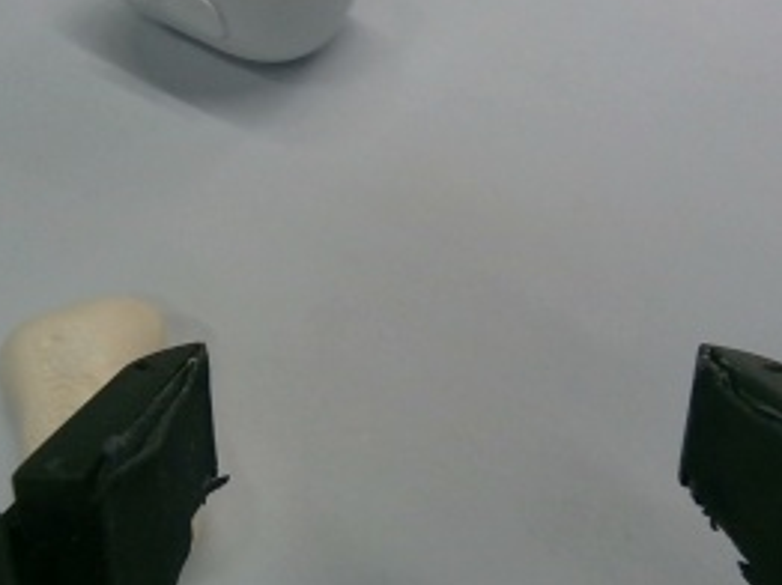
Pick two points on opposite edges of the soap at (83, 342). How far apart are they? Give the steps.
True size ≈ 4.9 cm
Endpoints: (7, 404), (140, 298)
Size in pixels = √((140 − 7)² + (404 − 298)²) = 170 px
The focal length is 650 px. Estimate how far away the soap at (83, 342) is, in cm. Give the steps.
Distance = focal length × true size / size in pixels = 650 × 4.9 / 170 = 18.7 cm
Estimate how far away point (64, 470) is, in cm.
6.4
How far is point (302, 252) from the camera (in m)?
0.25
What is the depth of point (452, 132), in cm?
28.1
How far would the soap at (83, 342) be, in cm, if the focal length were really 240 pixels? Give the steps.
Distance = focal length × true size / size in pixels = 240 × 4.9 / 170 = 6.9 cm
